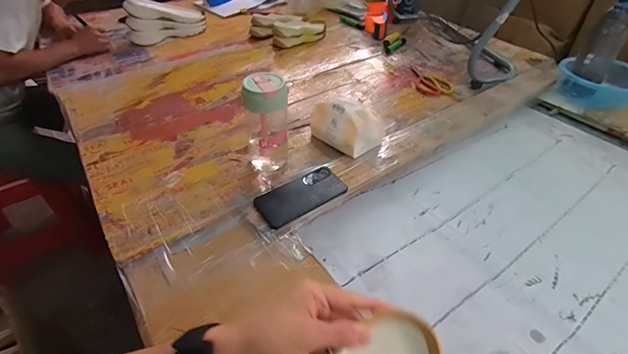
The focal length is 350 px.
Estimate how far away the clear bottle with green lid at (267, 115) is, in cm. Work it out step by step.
Edges: (264, 72), (264, 171)
Real size parallel to the image plane ≈ 19.7 cm
Size in the image = 171 - 72 = 99 px
Distance = focal length · real size / size in the image = 350 · 19.7 / 99 = 69.6 cm
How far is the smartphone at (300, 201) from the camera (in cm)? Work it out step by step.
Edges: (260, 216), (336, 175)
Real size parallel to the image plane ≈ 16.3 cm
Size in the image = √((336 - 260)² + (216 - 175)²) = 86 px
Distance = focal length · real size / size in the image = 350 · 16.3 / 86 = 66.3 cm
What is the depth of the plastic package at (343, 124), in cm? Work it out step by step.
Edges: (314, 106), (380, 143)
Real size parallel to the image plane ≈ 16.9 cm
Size in the image = √((380 - 314)² + (143 - 106)²) = 76 px
Distance = focal length · real size / size in the image = 350 · 16.9 / 76 = 77.8 cm
